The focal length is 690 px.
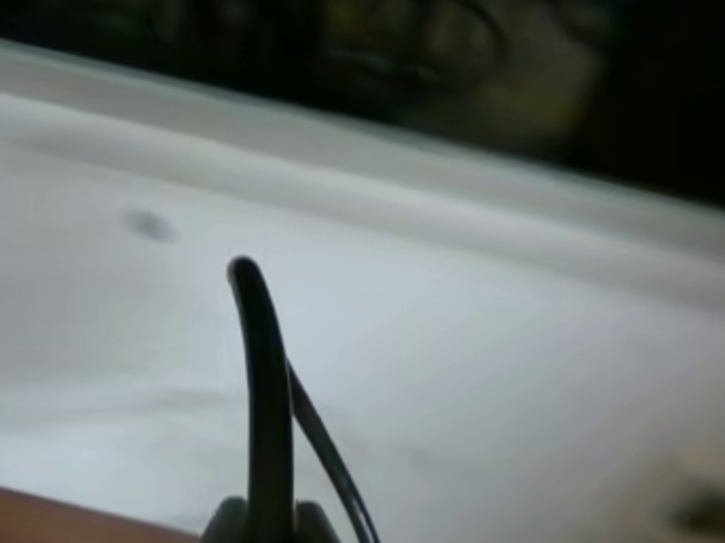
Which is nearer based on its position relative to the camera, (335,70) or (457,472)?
(335,70)

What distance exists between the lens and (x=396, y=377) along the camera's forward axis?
17.16 inches

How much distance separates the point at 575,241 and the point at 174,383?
26.6cm

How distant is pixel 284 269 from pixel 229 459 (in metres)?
0.20

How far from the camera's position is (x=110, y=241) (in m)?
0.38

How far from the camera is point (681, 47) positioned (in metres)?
0.36

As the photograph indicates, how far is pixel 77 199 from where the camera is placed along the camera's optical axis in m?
0.36

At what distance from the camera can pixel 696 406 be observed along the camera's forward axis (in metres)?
0.44

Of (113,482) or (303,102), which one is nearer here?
(303,102)

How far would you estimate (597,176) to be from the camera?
409 millimetres

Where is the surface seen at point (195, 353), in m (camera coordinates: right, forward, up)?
(-0.108, 0.432, -0.053)

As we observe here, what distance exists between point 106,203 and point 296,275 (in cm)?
11.2

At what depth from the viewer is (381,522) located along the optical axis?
1.789ft

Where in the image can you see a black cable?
[265, 383]

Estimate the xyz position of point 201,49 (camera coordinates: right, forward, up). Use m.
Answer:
(-0.089, 0.372, 0.122)

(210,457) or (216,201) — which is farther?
(210,457)

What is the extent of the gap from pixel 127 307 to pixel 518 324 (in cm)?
23.2

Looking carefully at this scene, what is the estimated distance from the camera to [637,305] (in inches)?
15.31
